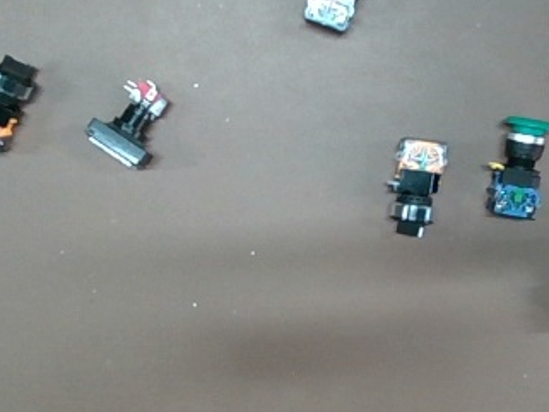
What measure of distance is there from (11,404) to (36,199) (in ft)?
0.622

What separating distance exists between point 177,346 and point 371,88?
0.277 m

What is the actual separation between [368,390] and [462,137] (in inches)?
9.17

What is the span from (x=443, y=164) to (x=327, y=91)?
0.367ft

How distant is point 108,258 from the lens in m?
0.570

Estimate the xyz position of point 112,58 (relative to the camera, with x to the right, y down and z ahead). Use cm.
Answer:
(-13.4, -12.1, 54.9)

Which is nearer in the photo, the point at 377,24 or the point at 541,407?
the point at 377,24

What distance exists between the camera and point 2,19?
54.8cm

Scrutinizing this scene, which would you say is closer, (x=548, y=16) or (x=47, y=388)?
(x=548, y=16)

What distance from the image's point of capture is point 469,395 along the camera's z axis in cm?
57.5

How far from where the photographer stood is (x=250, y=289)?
0.569 metres

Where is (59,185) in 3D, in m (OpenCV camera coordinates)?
(-0.183, -0.017, 0.563)

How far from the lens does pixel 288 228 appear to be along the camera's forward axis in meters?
0.561

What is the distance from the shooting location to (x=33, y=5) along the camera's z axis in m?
0.546

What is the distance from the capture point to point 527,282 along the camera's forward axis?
561mm

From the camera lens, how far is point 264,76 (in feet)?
1.793

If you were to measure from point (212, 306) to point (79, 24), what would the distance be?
26.0 cm

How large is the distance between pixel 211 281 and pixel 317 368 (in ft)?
0.395

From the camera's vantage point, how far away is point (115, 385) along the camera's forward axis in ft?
1.919

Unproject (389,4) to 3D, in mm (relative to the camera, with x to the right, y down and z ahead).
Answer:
(92, -162, 536)

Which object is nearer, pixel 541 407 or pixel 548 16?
pixel 548 16
